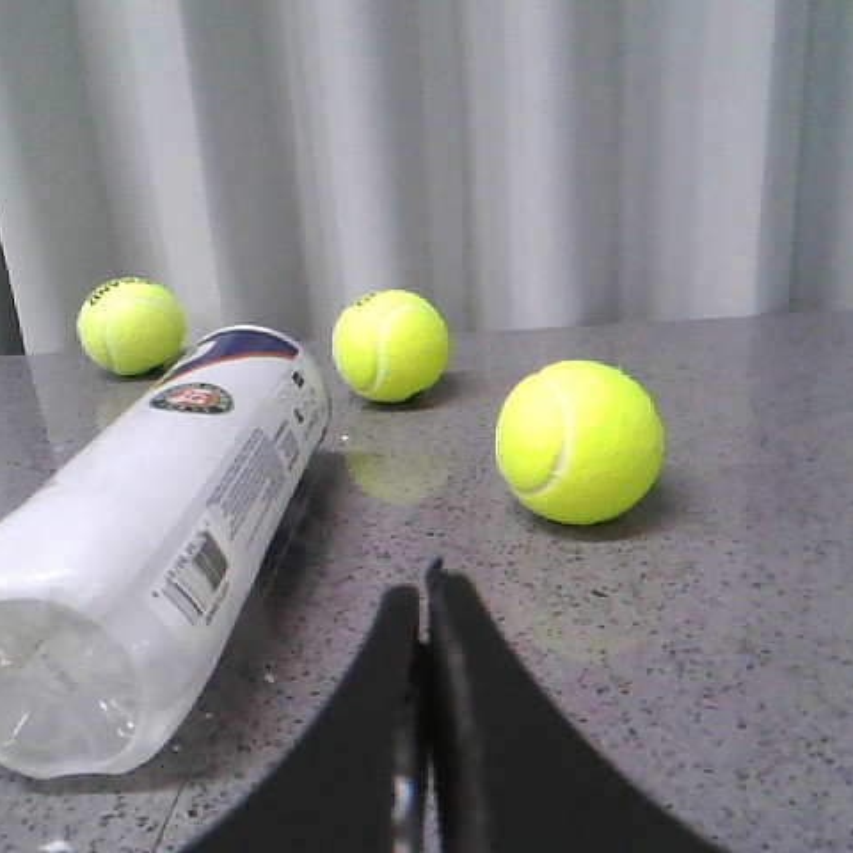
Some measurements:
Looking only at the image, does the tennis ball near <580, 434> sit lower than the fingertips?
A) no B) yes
A)
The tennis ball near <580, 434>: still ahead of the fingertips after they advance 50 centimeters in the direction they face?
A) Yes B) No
B)
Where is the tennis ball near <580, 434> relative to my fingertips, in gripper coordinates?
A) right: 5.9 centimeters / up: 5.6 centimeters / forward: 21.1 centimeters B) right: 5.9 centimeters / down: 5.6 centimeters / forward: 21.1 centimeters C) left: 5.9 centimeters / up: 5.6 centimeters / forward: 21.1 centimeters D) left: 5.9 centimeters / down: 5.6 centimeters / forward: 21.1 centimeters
B)
